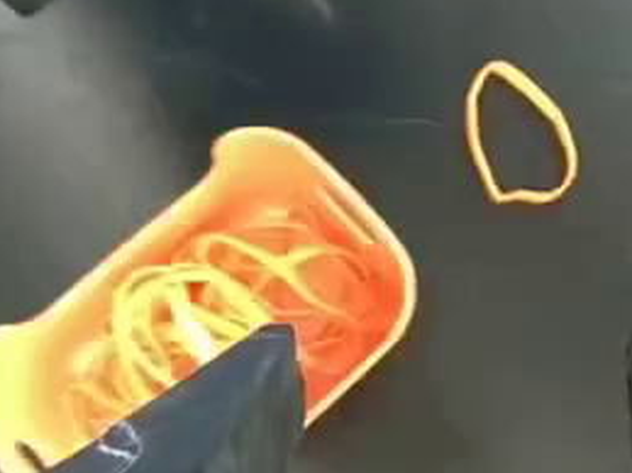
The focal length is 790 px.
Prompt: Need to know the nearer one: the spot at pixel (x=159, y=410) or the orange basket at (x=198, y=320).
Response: The spot at pixel (x=159, y=410)

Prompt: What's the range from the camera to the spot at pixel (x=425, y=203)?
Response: 0.364 meters

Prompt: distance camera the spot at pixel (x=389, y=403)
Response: 0.343 meters

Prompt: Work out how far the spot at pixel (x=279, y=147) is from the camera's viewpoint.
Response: 0.314 meters

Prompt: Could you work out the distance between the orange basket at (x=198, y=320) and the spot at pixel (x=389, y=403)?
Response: 0.089 meters

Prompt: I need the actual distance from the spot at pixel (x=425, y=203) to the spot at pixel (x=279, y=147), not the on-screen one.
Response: 0.084 meters

